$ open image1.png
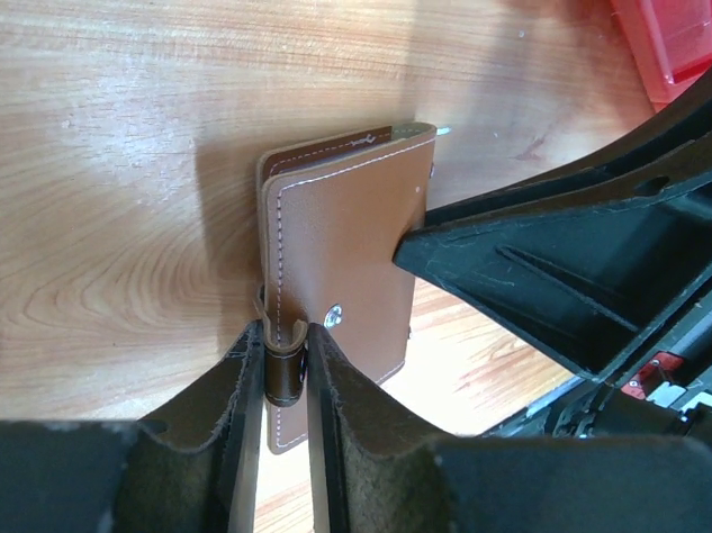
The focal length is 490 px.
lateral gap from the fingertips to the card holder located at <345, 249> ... Right by 19 mm
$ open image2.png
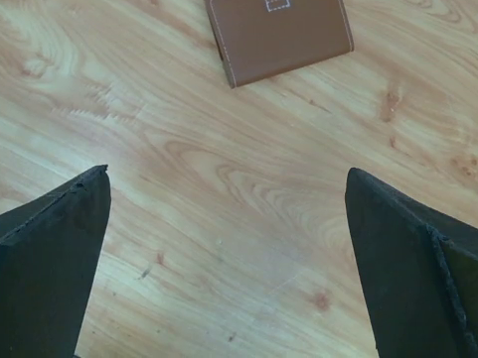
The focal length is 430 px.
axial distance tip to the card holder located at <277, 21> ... 186 mm
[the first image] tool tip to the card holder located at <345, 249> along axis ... 24 mm
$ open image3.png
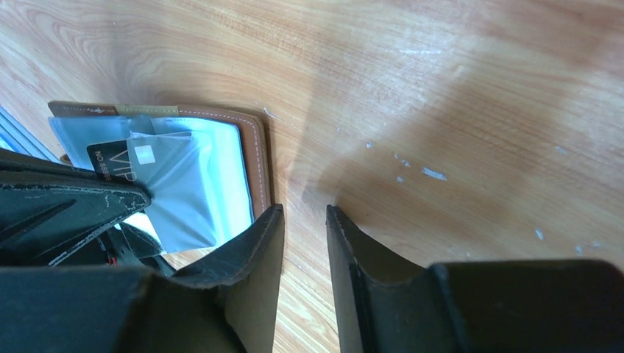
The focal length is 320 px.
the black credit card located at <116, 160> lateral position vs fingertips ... Left by 98 mm
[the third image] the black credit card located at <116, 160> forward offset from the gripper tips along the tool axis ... 32 mm
